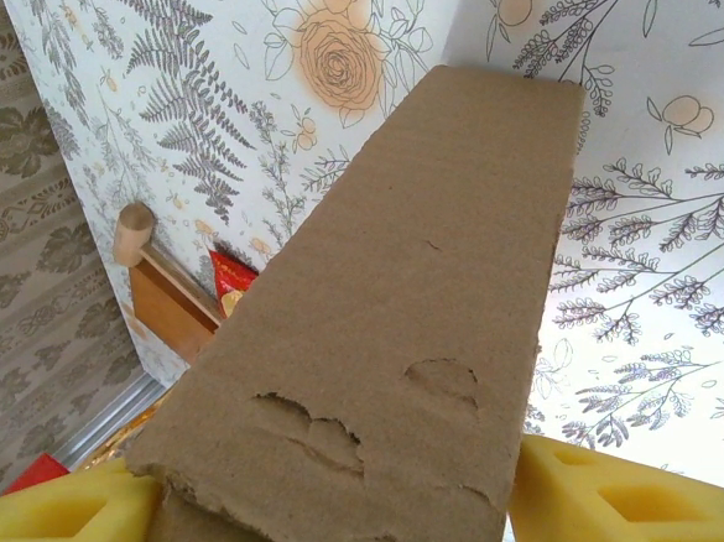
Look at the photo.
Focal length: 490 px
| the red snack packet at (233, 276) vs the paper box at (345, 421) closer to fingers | The paper box |
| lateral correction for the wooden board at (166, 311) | Left |
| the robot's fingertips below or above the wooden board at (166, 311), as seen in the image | Below |
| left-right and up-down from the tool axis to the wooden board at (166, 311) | 17.4 centimeters left, 15.4 centimeters down |
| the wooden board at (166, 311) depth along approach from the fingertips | 34.2 centimeters |
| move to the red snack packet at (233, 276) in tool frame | 8.3 centimeters left, 7.6 centimeters down, 25.2 centimeters forward |
